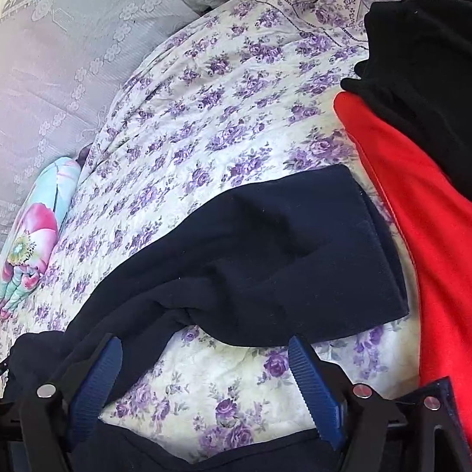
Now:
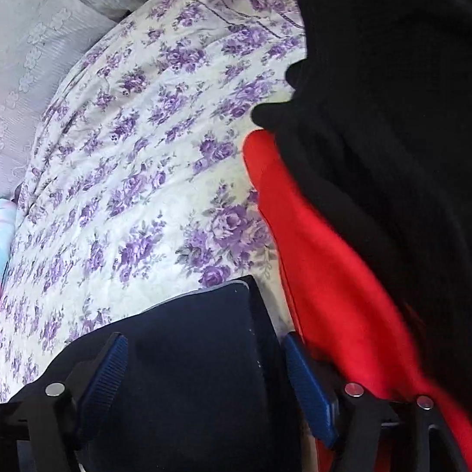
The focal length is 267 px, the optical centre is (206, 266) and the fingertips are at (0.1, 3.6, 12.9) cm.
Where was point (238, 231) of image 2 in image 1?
[329, 149]
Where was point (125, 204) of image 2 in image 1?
[227, 143]
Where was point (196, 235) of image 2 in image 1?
[298, 153]
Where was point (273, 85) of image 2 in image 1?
[340, 77]
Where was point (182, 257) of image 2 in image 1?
[288, 165]
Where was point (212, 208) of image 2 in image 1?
[308, 139]
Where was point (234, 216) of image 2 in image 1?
[325, 142]
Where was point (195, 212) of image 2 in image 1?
[295, 142]
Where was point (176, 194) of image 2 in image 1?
[278, 133]
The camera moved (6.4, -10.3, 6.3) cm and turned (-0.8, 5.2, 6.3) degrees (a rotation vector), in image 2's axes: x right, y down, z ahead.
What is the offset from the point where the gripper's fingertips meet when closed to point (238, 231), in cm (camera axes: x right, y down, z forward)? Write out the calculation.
In image 1: (329, 149)
Lens distortion: too large to triangulate
Depth ≈ 15.9 cm
Right of the camera = (x - centre x) * depth / focal length = (238 - 206) * 15.9 / 267 = 1.9 cm
Down from the camera = (y - centre y) * depth / focal length = (231 - 266) * 15.9 / 267 = -2.1 cm
Offset = (right, down, depth) - fingertips = (1.9, -2.1, 15.9) - (0.1, 3.6, 12.9) = (1.8, -5.7, 3.0) cm
If I closed now, would that point be between the fingertips? no
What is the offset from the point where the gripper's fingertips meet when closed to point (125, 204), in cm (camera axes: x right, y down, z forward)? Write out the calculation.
In image 1: (227, 143)
Lens distortion: too large to triangulate
Depth ≈ 26.4 cm
Right of the camera ≈ -8.4 cm
Down from the camera ≈ -6.5 cm
Offset = (right, down, depth) - fingertips = (-8.4, -6.5, 26.4) - (0.1, 3.6, 12.9) = (-8.5, -10.1, 13.5) cm
If I closed now, would that point be between the fingertips? no
